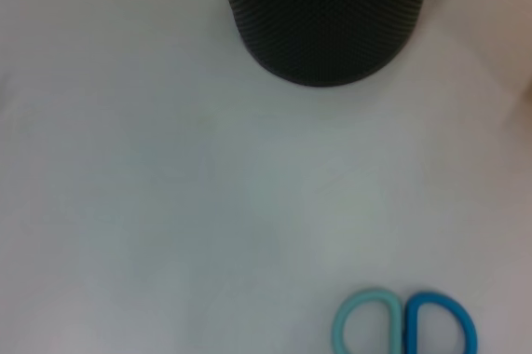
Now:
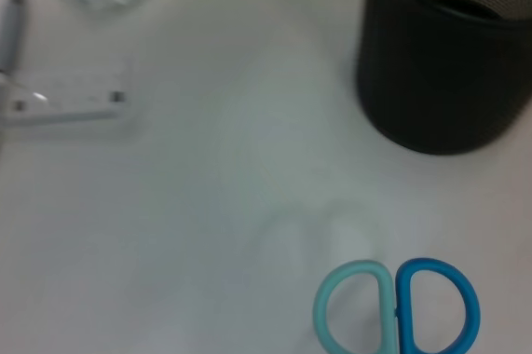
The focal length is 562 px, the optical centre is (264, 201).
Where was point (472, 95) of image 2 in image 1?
[333, 19]
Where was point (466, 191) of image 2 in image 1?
[360, 124]
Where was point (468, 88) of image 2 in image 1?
[324, 13]
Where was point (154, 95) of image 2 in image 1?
[15, 57]
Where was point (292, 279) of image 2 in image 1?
[184, 242]
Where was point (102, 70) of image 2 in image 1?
out of view
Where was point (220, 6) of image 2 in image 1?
out of view
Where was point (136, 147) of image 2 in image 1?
[2, 119]
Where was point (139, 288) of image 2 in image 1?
[24, 272]
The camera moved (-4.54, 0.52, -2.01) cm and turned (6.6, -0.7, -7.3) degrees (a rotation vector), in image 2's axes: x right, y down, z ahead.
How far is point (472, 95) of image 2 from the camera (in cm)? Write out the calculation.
In image 1: (333, 19)
Lens distortion: small
With the camera's turn undone = (333, 19) rotated by (-6.6, 0.7, 7.3) degrees = (356, 98)
Shift in x = 356 − 472 = -116 px
Pixels from centre = 356 − 264 = 92 px
Depth = (focal length × move right − pixels from centre × move ahead) / shift = (562 × (-4.54) − 92 × (-2.01)) / (-116) = (-2551.48 − (-184.92)) / (-116) = -2366.56 / (-116) = 20.4 cm
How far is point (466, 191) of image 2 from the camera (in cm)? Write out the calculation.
In image 1: (360, 124)
Lens distortion: small
With the camera's turn undone = (360, 124) rotated by (-6.6, 0.7, 7.3) degrees = (371, 202)
Shift in x = 371 − 466 = -95 px
Pixels from centre = 371 − 264 = 107 px
Depth = (focal length × move right − pixels from centre × move ahead) / shift = (562 × (-4.54) − 107 × (-2.01)) / (-95) = (-2551.48 − (-215.07)) / (-95) = -2336.41 / (-95) = 24.6 cm
